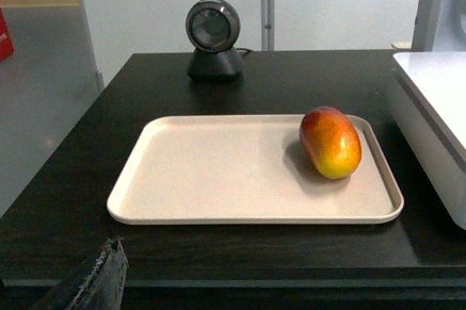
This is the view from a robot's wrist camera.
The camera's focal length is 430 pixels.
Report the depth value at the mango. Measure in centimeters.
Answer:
Around 45.8 cm
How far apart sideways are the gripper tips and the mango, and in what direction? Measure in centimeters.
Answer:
Right 7.0 cm
